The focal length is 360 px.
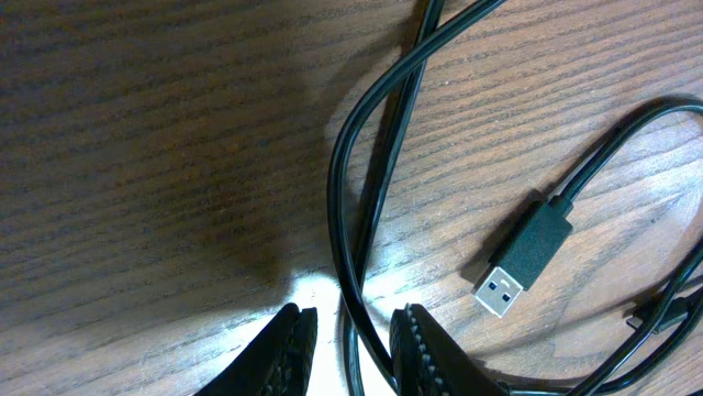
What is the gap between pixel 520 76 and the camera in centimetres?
10.8

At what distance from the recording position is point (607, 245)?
14.3cm

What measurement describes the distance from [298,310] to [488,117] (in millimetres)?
79

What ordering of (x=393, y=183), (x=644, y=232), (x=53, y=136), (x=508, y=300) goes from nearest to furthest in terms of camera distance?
1. (x=53, y=136)
2. (x=393, y=183)
3. (x=508, y=300)
4. (x=644, y=232)

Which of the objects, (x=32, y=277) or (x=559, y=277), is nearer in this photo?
(x=32, y=277)

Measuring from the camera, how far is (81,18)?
0.238 ft

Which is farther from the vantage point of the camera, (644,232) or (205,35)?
(644,232)

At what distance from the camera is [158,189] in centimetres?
8.6

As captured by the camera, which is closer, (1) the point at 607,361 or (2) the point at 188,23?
(2) the point at 188,23

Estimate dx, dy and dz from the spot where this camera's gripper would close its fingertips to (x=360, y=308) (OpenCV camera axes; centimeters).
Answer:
(0.3, -0.1, 1.1)

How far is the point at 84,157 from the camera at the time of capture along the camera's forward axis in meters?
0.08

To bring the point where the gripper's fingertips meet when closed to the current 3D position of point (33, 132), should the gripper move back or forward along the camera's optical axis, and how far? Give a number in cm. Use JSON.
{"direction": "back", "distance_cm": 2.0}

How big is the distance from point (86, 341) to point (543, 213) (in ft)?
0.46

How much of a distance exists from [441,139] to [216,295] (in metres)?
0.08

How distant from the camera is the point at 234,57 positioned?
0.08 meters

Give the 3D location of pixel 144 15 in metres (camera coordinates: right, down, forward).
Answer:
(-0.045, -0.039, 0.076)

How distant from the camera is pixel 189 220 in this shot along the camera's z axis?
0.09 metres

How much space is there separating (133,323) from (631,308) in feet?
0.64

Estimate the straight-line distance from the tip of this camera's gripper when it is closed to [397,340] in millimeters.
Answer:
13

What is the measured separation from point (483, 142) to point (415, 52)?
0.121 ft

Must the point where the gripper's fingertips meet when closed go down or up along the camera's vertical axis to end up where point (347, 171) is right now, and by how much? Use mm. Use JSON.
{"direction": "up", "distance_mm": 41}

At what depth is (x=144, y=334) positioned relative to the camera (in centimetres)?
9.5

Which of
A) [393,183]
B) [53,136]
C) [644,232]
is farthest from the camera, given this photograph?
[644,232]

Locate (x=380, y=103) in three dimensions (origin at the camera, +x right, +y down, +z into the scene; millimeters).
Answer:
(7, -26, 97)

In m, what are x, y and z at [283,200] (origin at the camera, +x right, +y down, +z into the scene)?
(-0.019, 0.001, 0.096)

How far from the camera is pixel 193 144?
86 mm

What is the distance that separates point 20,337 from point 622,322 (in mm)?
217
